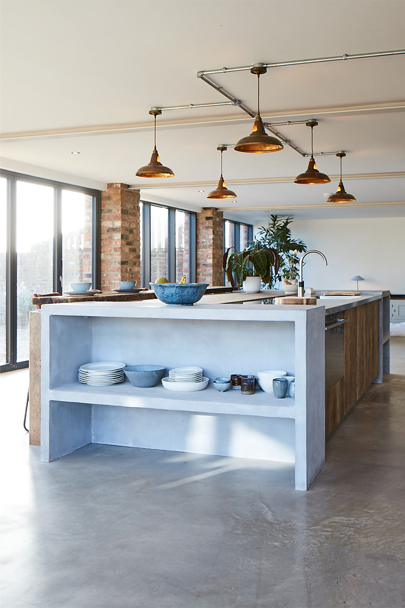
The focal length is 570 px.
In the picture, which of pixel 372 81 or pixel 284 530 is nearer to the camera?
pixel 284 530

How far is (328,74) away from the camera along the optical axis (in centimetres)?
390

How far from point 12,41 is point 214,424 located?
2.60 meters

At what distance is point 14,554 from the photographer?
205 centimetres

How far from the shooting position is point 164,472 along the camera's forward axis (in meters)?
2.96

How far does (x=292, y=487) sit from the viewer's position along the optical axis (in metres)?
2.74

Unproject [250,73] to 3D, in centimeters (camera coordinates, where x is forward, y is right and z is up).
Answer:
(388, 33, 158)

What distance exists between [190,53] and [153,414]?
89.3 inches

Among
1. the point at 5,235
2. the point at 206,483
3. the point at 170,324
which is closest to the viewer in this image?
the point at 206,483

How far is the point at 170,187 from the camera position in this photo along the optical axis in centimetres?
891

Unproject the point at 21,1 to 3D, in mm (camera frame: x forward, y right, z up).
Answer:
(2932, -939, 1564)

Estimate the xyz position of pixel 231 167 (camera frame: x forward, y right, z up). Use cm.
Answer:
(738, 38, 177)

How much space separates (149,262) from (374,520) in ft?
26.1

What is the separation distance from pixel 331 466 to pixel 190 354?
1.00 meters

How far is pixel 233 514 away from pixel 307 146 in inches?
187

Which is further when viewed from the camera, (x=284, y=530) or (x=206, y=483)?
(x=206, y=483)

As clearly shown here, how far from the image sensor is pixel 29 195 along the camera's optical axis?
720 centimetres

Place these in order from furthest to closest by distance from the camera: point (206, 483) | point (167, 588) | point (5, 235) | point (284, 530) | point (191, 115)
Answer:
point (5, 235) > point (191, 115) > point (206, 483) > point (284, 530) > point (167, 588)

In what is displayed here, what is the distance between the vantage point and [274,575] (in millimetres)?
1897

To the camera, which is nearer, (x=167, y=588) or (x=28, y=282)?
(x=167, y=588)

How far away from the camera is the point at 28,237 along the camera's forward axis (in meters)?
7.12

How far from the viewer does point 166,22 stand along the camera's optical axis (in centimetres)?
316

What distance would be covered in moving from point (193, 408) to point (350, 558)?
1.07m
